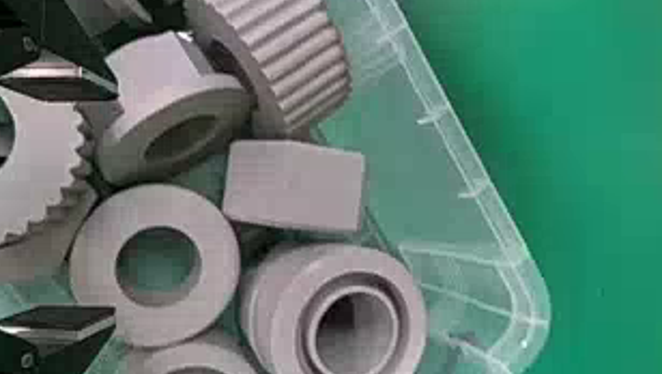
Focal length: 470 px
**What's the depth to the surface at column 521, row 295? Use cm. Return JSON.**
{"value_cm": 26.8}

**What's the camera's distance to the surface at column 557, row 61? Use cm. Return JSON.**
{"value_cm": 46.9}

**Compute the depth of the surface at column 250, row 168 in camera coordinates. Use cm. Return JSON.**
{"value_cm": 28.0}

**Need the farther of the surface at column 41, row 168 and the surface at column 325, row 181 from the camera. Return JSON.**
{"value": "surface at column 325, row 181"}

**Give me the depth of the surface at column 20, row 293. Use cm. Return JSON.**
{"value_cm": 28.8}

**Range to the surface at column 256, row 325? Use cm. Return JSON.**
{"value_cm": 27.5}

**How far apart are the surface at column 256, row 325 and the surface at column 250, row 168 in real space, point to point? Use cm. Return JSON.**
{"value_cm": 9.5}

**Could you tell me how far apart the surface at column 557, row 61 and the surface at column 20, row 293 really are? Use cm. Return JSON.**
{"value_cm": 50.0}

